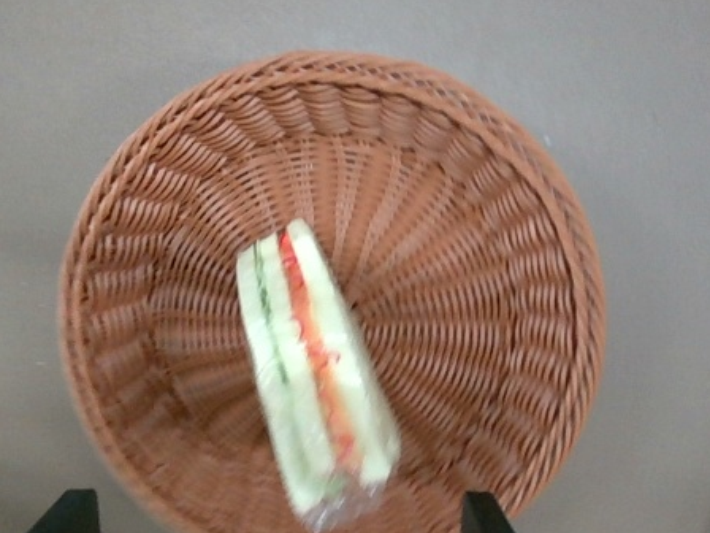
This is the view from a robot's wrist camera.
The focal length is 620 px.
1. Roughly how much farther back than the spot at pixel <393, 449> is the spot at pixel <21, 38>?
6.8 cm
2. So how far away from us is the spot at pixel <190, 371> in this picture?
37.5 cm
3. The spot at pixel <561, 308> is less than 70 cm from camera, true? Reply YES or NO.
YES
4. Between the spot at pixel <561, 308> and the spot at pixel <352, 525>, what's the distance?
18.1 cm
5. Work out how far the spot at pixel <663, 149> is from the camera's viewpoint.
36.9 cm
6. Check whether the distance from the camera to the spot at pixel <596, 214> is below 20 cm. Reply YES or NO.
NO
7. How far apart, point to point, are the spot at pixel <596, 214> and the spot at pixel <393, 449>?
19.1 cm
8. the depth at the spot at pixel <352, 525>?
37.0 cm
